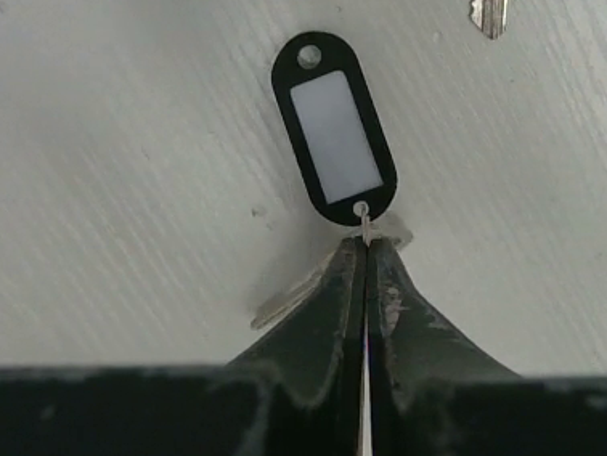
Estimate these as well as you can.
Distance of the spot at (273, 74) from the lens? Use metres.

About 0.154 metres from the camera.

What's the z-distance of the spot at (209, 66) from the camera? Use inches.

Around 6.2 inches.

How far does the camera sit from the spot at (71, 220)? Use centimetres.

The spot at (71, 220) sits about 17.8 centimetres away.

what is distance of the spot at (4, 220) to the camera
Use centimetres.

18.0 centimetres or so.

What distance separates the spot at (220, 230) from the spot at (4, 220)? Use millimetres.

I get 59 millimetres.

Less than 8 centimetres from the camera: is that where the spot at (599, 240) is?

No.

